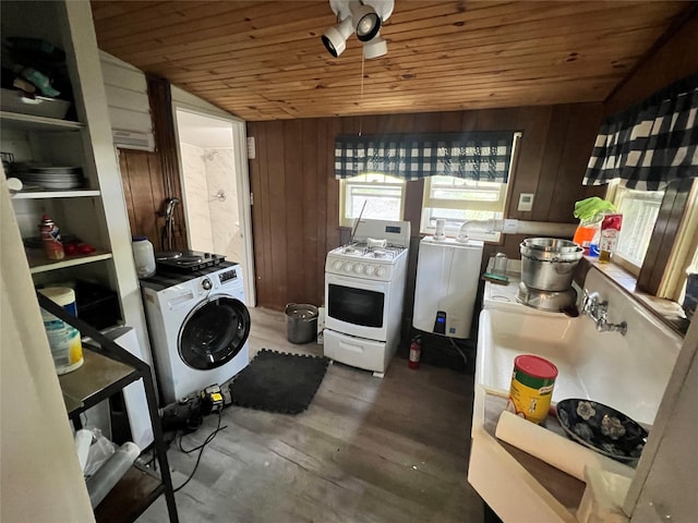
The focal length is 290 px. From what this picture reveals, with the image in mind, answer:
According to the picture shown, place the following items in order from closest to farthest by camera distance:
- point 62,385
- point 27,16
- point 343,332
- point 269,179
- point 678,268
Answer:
point 62,385, point 678,268, point 27,16, point 343,332, point 269,179

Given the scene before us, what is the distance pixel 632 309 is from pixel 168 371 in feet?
8.05

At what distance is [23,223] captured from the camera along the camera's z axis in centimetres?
158

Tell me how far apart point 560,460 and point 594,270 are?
1.31 metres

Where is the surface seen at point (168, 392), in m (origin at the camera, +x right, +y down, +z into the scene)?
(-1.18, 0.86, 1.92)

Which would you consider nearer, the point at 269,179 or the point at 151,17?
the point at 151,17

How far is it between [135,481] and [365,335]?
5.18 ft

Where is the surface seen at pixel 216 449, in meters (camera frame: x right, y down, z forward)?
(-0.78, 1.11, 1.73)

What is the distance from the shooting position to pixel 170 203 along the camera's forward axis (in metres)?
2.42

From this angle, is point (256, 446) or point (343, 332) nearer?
point (256, 446)

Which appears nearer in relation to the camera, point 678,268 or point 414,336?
point 678,268

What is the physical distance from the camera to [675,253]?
1113 mm

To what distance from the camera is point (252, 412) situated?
2.01 metres

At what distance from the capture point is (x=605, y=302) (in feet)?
4.56

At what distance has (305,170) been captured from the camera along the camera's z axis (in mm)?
2959

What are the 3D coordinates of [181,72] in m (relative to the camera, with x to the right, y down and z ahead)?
(-1.23, -1.39, 2.15)

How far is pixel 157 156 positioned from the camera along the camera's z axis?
2.33 meters

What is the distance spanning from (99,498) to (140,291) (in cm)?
103

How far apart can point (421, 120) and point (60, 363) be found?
264 cm

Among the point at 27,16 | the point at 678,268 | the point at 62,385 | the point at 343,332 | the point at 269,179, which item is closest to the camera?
the point at 62,385

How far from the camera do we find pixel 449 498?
150 centimetres

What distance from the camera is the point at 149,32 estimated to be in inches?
66.8

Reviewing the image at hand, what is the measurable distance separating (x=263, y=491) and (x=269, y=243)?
2.35m
